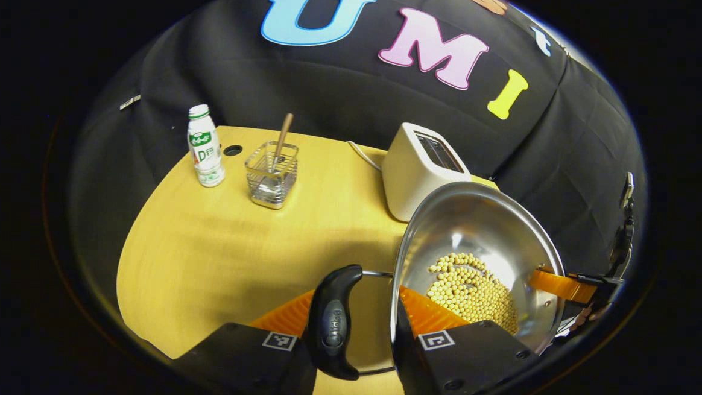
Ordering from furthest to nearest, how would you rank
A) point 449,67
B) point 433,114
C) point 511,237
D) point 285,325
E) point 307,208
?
point 433,114, point 449,67, point 307,208, point 511,237, point 285,325

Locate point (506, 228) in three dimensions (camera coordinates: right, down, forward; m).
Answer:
(0.210, 0.047, 0.197)

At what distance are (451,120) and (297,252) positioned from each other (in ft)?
2.411

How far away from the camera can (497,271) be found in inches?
7.66

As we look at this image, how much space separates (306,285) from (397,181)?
0.990 ft

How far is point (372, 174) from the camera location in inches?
20.79

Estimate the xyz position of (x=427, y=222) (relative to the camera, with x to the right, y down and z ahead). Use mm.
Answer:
(74, 27, 175)

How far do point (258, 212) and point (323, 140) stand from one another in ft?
1.211

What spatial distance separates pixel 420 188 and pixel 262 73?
22.36 inches

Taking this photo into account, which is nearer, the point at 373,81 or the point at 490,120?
the point at 373,81

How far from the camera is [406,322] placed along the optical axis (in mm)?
80

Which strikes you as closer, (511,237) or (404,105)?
(511,237)

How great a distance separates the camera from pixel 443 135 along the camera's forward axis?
0.676 meters

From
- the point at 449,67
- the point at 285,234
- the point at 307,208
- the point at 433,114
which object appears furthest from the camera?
the point at 433,114

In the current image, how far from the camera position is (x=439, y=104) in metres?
0.577

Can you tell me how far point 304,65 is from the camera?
429 mm

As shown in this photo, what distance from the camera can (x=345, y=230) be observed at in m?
0.365

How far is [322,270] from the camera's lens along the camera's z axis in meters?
0.296

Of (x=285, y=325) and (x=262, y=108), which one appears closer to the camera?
(x=285, y=325)

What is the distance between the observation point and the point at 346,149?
0.592 meters

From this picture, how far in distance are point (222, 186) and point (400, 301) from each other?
0.426 metres

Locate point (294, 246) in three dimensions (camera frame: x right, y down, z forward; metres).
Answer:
(-0.099, 0.097, 0.315)

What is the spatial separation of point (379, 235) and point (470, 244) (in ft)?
0.628
